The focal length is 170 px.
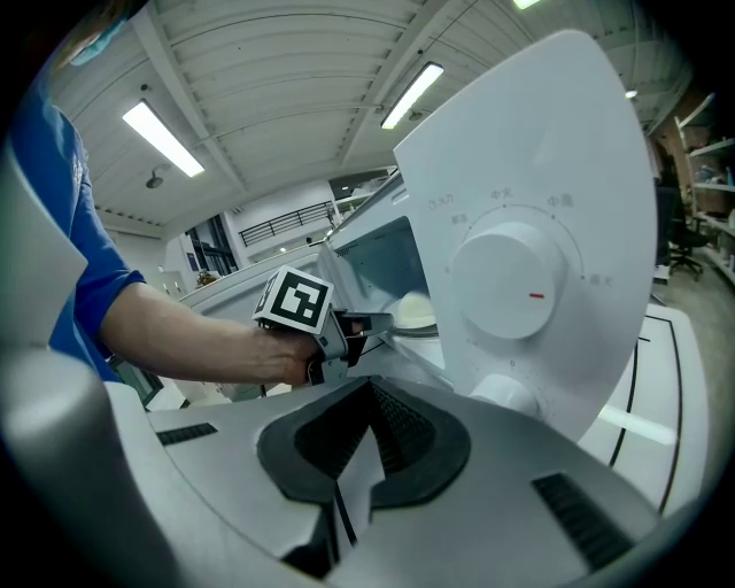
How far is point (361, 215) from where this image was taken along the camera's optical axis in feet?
0.677

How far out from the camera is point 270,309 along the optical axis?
163 mm

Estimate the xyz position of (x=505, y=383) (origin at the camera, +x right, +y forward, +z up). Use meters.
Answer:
(0.069, 0.069, -0.046)

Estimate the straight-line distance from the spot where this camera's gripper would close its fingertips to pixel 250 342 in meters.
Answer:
0.131

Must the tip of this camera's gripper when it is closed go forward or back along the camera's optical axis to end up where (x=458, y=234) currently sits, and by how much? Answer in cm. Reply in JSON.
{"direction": "back", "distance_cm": 3.6}

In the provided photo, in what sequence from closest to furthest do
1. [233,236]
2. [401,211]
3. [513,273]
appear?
[513,273] → [401,211] → [233,236]

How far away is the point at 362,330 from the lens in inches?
9.23

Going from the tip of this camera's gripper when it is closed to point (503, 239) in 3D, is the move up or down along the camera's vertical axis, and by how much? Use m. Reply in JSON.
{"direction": "up", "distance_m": 0.070}

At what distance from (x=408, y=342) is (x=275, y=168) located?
3.656m

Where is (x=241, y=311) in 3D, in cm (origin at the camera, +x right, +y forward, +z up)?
(-24.8, 29.0, -3.6)

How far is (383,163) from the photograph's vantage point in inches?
132.82

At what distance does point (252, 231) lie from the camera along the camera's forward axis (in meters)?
5.330

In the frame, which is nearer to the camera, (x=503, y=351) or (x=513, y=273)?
(x=513, y=273)

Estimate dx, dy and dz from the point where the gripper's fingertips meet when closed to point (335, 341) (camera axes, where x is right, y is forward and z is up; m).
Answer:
(-0.031, 0.083, -0.001)

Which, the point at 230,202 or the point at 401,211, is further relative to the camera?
the point at 230,202

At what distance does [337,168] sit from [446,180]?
3.982 metres

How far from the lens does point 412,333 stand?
10.60 inches

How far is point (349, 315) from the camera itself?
22.3cm

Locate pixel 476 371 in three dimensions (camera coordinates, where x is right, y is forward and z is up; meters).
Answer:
(0.065, 0.092, -0.048)

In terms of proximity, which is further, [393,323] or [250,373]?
[393,323]

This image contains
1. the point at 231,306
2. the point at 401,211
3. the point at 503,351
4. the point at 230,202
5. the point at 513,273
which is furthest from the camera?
the point at 230,202

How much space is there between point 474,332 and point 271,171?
3.787 meters

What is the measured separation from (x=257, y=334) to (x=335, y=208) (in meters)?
2.939

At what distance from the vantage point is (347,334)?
220 mm

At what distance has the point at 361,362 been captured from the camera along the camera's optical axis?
0.339 meters

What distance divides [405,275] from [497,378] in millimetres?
444

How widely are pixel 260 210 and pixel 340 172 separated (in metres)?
3.639
